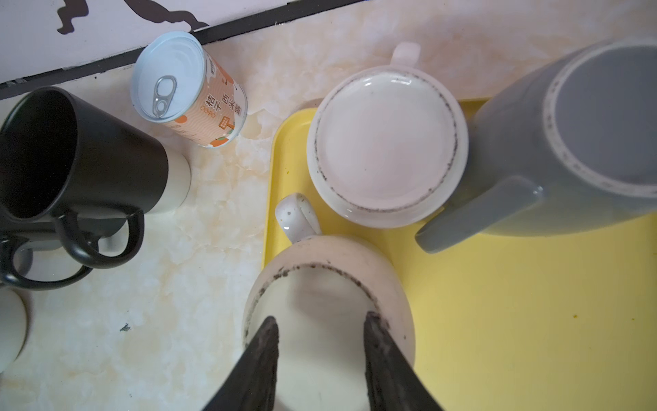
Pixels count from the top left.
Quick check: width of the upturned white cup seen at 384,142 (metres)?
It measures about 0.080 m.
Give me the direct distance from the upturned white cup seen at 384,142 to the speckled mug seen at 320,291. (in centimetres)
About 7.3 cm apart.
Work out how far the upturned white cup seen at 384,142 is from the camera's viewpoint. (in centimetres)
About 11.6 cm from the camera.
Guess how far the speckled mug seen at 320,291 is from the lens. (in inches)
Depth: 4.0 in.
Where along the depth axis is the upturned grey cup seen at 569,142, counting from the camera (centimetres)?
About 7.9 cm.
